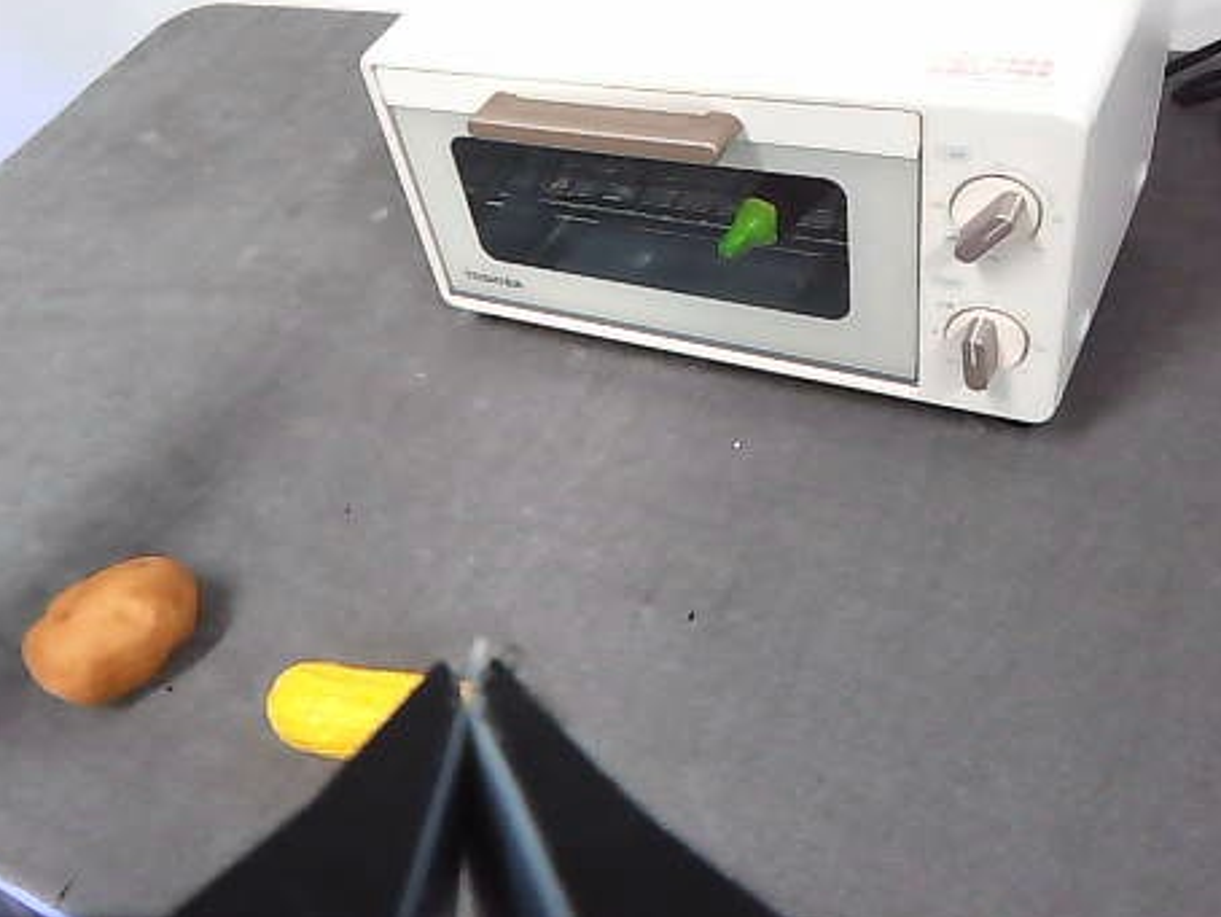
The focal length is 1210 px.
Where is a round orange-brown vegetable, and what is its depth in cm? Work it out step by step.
Pixel: (114, 627)
Edges: (81, 578), (148, 679)
Apparent size = sqrt((148 - 81)^2 + (679 - 578)^2) = 121 px
Physical size: about 6.4 cm
Depth = focal length * physical size / apparent size = 1210 * 6.4 / 121 = 64.0 cm
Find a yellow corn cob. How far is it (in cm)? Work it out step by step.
Pixel: (329, 708)
Edges: (335, 758), (347, 664)
Apparent size = sqrt((347 - 335)^2 + (758 - 664)^2) = 95 px
Physical size: about 4.4 cm
Depth = focal length * physical size / apparent size = 1210 * 4.4 / 95 = 56.0 cm
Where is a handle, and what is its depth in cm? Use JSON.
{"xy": [603, 130], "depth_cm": 56.5}
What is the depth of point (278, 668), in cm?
64.3
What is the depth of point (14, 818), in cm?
61.8
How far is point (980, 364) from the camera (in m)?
0.57
